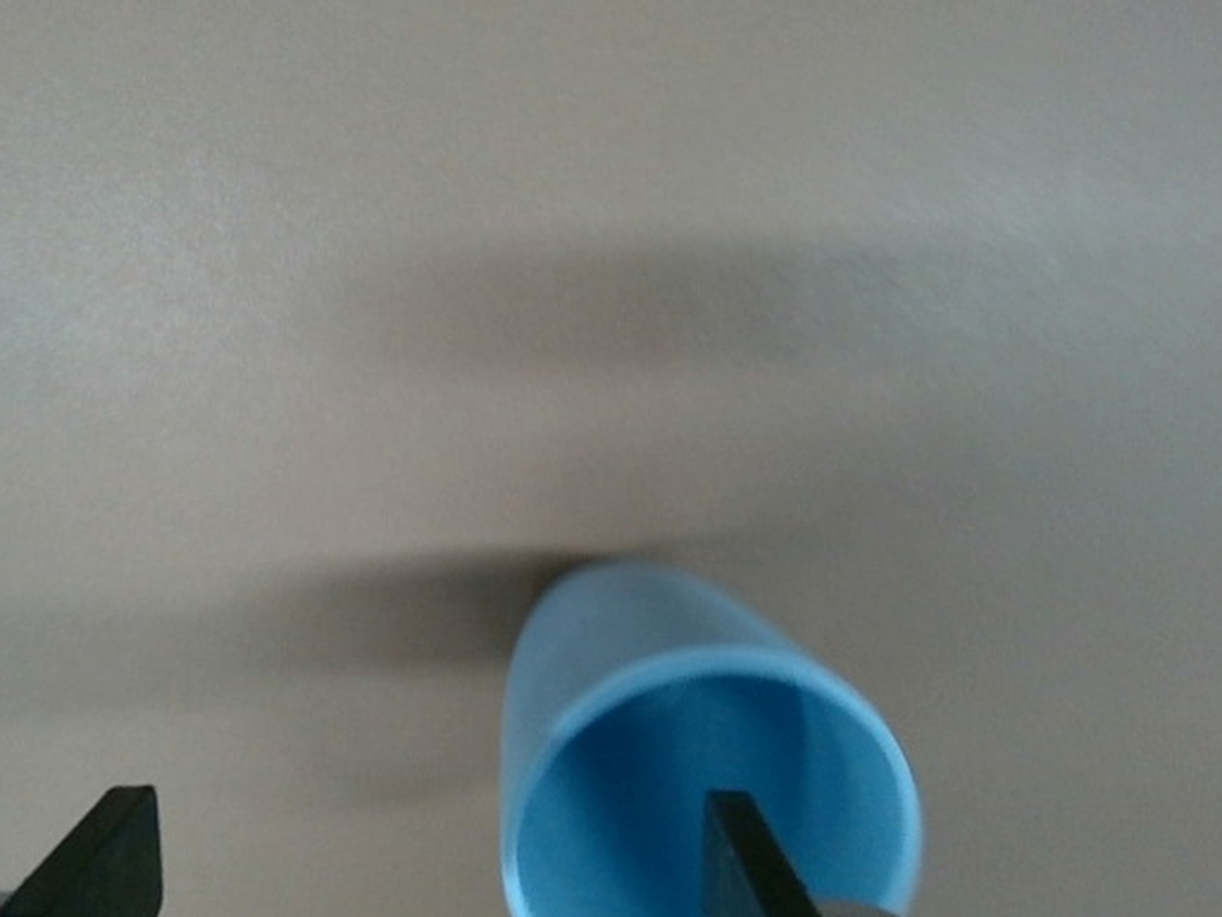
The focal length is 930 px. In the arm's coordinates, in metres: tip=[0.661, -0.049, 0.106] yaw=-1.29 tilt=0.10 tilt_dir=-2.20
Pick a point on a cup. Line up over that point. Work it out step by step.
Cup: at (653, 713)
Spot straight below the gripper: (429, 654)
Error right in the picture: about 0.064 m
Error up in the picture: about -0.020 m
Picture right, in the arm's axes = (cos(yaw), sin(yaw)) = (cos(-1.29), sin(-1.29)) = (0.277, -0.961)
Picture up, in the arm's axes = (-sin(yaw), cos(yaw)) = (0.961, 0.277)
Move = error right * picture right + error up * picture up = 0.064 * (0.277, -0.961) + (-0.020) * (0.961, 0.277) = (-0.001, -0.067) m
New position = tip + move = (0.661, -0.049) + (-0.001, -0.067) = (0.660, -0.116) m
Length of the move = sqrt((-0.001)^2 + (-0.067)^2) = 0.067 m
Lined up before moving (within 0.02 m)? 0.067 >= 0.02, so no
